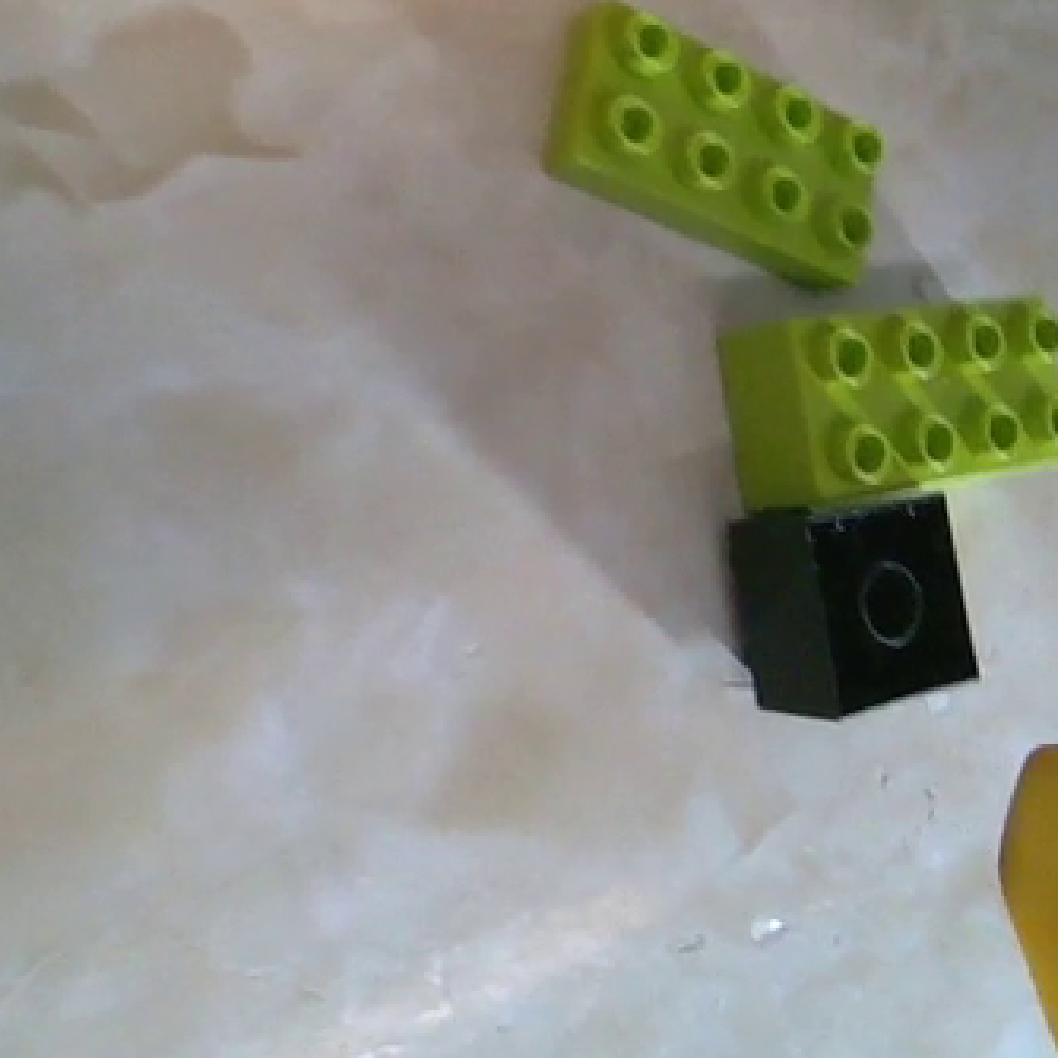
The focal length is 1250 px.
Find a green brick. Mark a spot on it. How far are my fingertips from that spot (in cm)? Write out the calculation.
Where the fingertips would meet: pixel (398, 804), depth ≈ 9.4 cm
Green brick: pixel (666, 131), depth ≈ 21.2 cm
Forward = object depth - fingertip depth = 21.2 - 9.4 = 11.8 cm
Right of the fingertips ≈ 4.7 cm
Down from the fingertips ≈ -7.1 cm
Straight-line distance = sqrt(forward^2 + right^2 + down^2) = sqrt(11.8^2 + 4.7^2 + (-7.1)^2) = 14.6 cm
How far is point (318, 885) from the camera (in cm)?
17.9
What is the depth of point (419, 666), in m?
0.19
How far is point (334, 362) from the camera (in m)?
0.19
